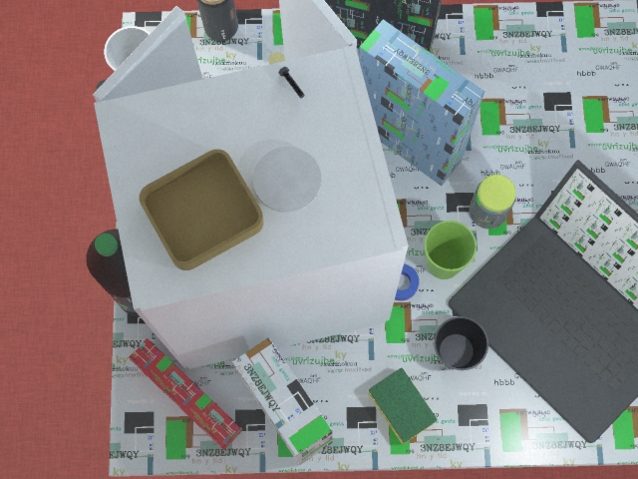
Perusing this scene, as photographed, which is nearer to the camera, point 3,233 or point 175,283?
point 175,283

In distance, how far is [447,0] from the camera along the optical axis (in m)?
2.817

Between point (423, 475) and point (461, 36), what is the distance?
1052 mm

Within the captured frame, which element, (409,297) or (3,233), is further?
(3,233)

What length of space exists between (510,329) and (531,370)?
7.5 centimetres

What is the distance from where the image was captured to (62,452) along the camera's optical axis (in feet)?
8.276

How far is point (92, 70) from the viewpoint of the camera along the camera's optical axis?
9.111 ft

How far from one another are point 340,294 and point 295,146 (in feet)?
0.799

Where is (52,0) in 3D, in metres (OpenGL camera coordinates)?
(-0.693, 0.620, -2.831)

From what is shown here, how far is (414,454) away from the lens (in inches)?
69.64

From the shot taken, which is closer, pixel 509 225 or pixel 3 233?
pixel 509 225

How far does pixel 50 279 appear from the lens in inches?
103.63

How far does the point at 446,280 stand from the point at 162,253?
63.2 cm

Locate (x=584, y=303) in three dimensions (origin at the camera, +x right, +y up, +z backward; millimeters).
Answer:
(443, -107, -1819)

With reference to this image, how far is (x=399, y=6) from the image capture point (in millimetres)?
1768

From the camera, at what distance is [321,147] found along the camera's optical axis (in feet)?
4.602

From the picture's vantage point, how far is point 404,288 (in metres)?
1.842
